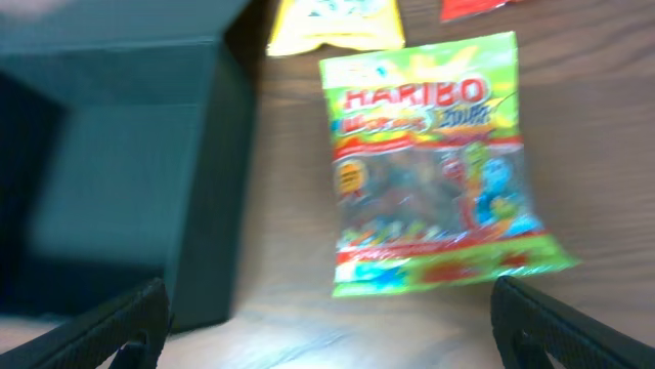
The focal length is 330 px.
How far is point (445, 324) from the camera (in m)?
0.220
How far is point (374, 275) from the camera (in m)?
0.220
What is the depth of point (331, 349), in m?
0.226
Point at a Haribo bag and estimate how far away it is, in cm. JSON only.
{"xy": [442, 227], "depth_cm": 22.0}
